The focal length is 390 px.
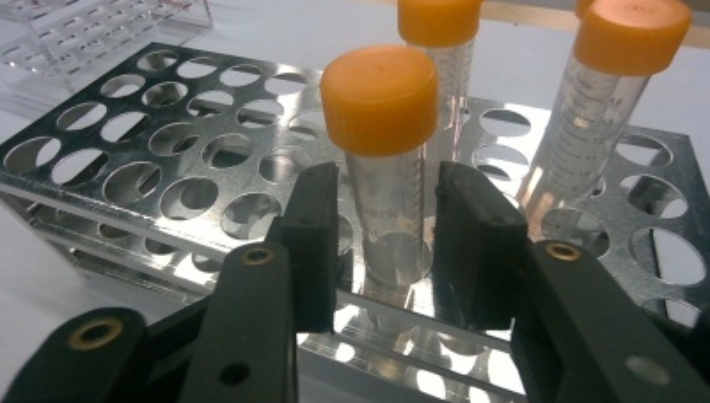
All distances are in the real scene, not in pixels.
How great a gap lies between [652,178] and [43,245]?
10.95 inches

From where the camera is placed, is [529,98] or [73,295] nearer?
[73,295]

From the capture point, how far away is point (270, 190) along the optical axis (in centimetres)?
12.5

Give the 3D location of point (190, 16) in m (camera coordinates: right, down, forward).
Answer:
(-0.164, -0.185, 0.385)

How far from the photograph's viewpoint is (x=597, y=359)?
5.0 centimetres

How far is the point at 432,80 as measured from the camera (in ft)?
0.198

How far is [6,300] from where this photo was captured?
0.609ft

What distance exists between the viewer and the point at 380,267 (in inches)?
3.72

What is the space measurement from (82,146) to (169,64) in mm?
72

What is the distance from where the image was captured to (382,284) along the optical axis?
3.76 inches

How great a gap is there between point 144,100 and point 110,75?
0.031 meters

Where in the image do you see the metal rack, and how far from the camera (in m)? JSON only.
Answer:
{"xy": [164, 155], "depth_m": 0.140}

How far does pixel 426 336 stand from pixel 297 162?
0.074 meters

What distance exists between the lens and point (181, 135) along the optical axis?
0.153 meters

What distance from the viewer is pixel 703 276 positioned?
100 millimetres

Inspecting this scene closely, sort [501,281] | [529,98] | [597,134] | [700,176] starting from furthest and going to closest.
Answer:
[529,98]
[700,176]
[597,134]
[501,281]

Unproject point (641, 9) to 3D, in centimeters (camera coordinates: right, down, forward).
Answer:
(6.4, -4.3, 8.4)

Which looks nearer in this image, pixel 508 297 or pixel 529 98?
pixel 508 297
